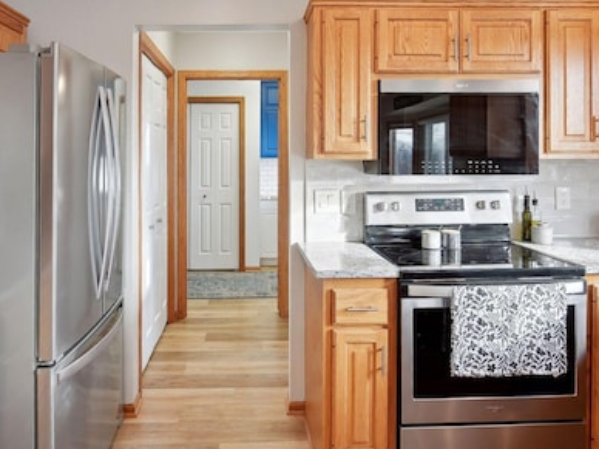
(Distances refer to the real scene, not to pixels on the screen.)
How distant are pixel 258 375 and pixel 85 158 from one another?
1.98 meters

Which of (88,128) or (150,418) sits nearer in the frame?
(88,128)

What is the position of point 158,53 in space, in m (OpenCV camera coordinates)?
(-0.93, -1.13, 3.46)

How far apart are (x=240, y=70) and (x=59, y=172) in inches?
111

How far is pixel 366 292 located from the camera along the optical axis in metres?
2.24

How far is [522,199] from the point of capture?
9.99 feet

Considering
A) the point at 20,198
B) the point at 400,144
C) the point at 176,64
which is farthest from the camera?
the point at 176,64

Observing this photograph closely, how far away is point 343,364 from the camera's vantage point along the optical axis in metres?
2.26

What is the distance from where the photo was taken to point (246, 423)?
2.86 metres

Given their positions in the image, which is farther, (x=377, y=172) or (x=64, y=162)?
(x=377, y=172)

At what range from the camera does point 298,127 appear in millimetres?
2864

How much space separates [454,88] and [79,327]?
194cm

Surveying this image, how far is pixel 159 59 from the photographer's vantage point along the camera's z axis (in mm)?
3588

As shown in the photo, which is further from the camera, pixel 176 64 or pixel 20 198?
pixel 176 64

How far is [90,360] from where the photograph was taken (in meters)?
2.11

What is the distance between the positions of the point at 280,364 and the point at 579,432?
1.81 meters

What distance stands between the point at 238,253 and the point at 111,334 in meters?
4.18

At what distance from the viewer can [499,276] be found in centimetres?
225

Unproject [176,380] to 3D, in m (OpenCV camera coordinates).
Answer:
(-0.76, 0.96, 3.37)

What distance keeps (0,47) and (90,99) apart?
77 centimetres

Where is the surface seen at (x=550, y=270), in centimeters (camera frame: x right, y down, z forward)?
(99, 18, 227)

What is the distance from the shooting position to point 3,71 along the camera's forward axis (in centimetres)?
171

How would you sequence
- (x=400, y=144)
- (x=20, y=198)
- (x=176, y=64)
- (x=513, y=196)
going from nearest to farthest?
(x=20, y=198) < (x=400, y=144) < (x=513, y=196) < (x=176, y=64)
